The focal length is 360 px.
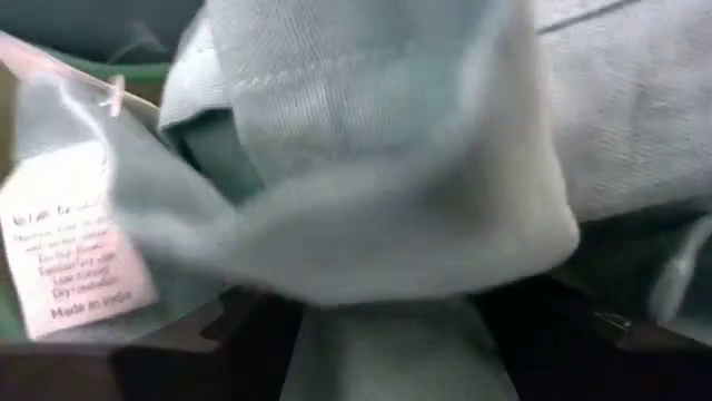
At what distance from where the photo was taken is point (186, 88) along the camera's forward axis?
76 mm

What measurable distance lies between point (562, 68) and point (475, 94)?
26 millimetres

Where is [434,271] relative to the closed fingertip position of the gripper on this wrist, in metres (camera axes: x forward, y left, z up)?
(-0.042, -0.004, 0.006)

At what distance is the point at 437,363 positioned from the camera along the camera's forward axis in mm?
86

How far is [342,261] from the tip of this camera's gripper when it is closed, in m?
0.05

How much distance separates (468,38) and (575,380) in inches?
2.50

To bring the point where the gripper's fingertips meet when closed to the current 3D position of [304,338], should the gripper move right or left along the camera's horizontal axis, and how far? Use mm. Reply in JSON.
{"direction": "left", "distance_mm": 24}

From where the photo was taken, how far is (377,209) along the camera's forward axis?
62 millimetres

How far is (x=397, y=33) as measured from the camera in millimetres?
62

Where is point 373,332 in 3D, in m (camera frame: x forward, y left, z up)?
(0.086, -0.003, -0.030)

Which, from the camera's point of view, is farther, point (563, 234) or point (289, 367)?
point (289, 367)

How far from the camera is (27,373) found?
3.5cm

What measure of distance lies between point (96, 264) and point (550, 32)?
0.373ft

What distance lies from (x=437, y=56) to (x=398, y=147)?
0.02 metres

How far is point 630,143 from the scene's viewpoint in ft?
0.23

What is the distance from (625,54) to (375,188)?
0.190 ft

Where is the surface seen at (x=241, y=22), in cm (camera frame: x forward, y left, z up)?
(6.4, 2.1, 3.3)

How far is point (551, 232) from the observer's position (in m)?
0.06

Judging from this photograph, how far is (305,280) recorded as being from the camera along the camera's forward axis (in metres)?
0.07

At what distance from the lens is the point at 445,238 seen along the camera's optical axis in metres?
0.07

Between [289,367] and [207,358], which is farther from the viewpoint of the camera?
[289,367]

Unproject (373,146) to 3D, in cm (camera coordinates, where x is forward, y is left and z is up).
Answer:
(6.2, -0.2, 1.0)

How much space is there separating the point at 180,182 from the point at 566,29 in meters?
0.09
